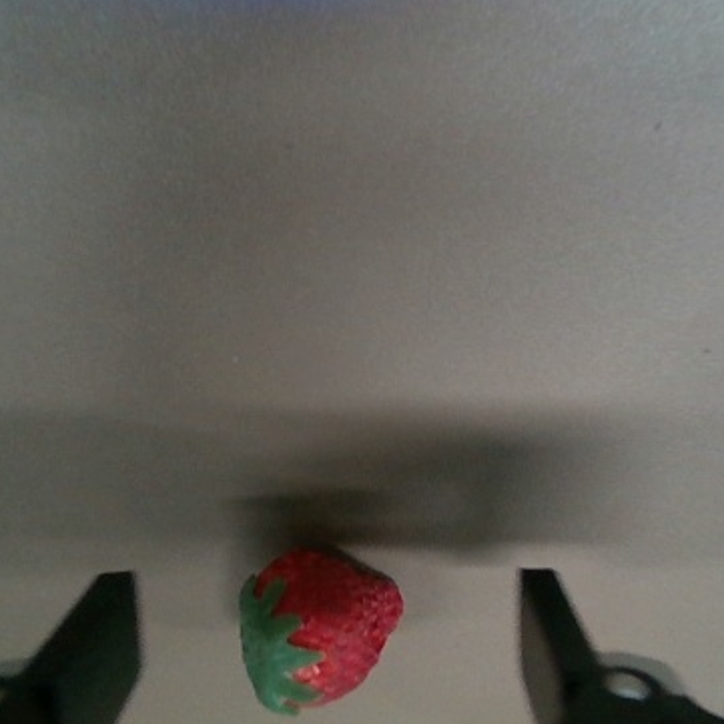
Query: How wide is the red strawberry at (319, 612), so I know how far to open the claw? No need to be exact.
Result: approximately 3 centimetres
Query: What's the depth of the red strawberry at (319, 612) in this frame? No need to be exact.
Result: approximately 16 centimetres
